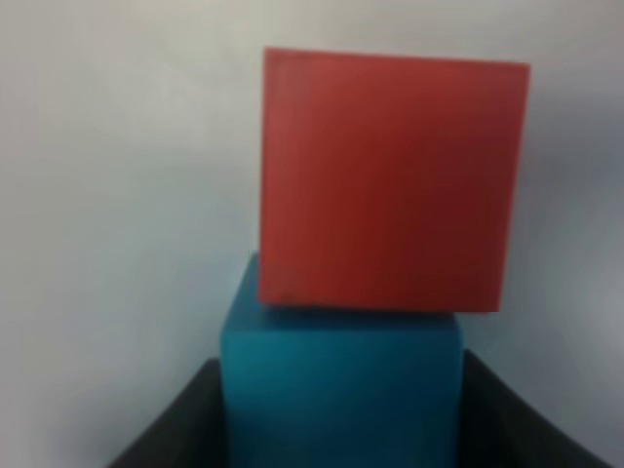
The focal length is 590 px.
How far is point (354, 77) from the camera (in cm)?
8.7
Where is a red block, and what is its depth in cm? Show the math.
Position in the image: (391, 151)
Edges: (382, 309), (397, 58)
Size in the image = sqrt((397 - 382)^2 + (309 - 58)^2) = 251 px
True size: about 3.9 cm
Depth = focal length * true size / size in the image = 590 * 3.9 / 251 = 9.2 cm
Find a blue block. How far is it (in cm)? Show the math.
Position in the image: (330, 387)
Edges: (221, 362), (461, 362)
Size in the image = 461 - 221 = 240 px
True size: about 4.1 cm
Depth = focal length * true size / size in the image = 590 * 4.1 / 240 = 10.1 cm
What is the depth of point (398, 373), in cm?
10.0
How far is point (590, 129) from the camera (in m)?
0.139
